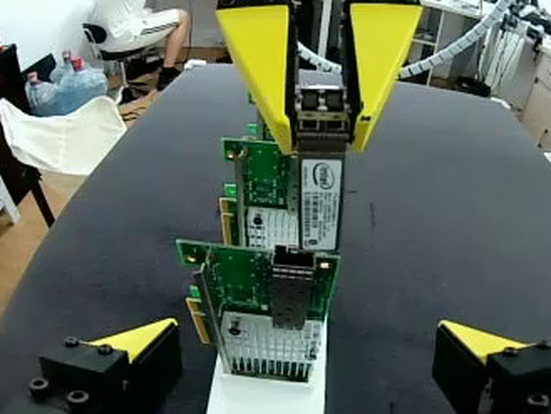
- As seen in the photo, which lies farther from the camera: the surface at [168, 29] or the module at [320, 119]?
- The surface at [168, 29]
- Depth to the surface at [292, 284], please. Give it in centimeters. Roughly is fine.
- About 13 centimeters
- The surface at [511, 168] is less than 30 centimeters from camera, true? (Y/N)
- N
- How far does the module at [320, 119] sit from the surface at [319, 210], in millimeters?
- About 29 millimeters
